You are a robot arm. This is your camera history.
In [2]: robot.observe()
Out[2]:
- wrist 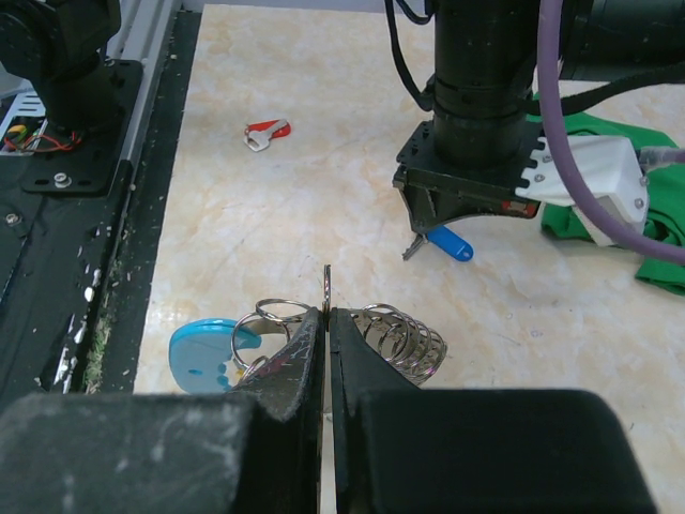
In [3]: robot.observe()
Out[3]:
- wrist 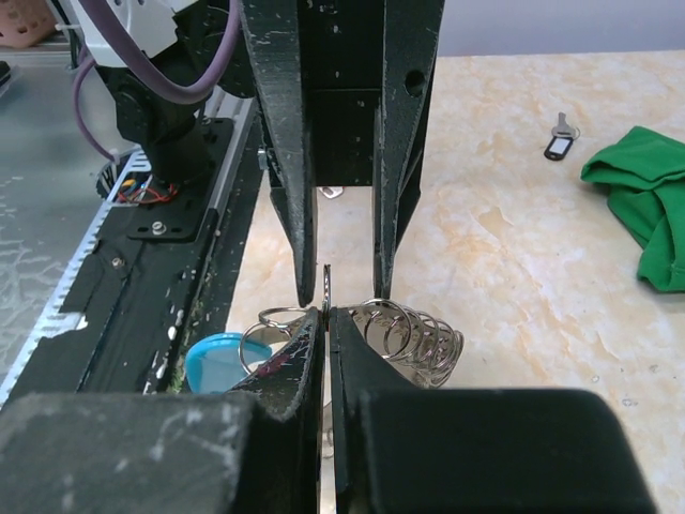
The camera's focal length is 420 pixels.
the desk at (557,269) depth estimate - 37.1 centimeters
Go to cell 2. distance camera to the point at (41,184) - 36.3 centimeters
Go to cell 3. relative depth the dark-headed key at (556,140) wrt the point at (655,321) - 14.0 centimeters
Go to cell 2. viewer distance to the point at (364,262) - 36.5 centimeters
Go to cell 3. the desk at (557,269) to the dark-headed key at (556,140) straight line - 18.5 centimeters
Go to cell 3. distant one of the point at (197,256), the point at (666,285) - the point at (197,256)
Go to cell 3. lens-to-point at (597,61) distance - 57.8 centimeters
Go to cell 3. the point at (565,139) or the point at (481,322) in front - the point at (481,322)
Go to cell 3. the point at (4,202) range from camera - 46.0 centimeters
